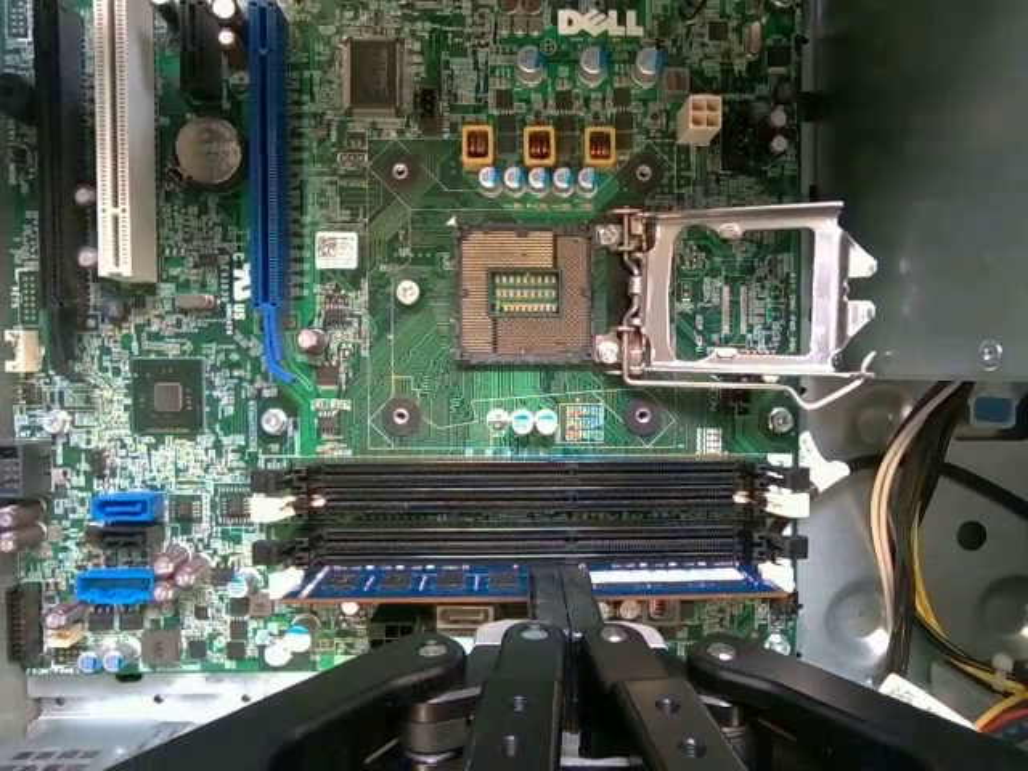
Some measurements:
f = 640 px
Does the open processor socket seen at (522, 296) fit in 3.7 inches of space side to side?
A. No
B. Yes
B.
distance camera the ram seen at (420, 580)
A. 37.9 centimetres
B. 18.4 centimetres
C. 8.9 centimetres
B.
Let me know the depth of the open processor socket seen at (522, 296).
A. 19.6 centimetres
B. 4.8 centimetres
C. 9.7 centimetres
A.
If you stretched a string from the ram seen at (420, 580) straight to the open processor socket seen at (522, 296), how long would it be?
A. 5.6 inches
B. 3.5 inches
B.
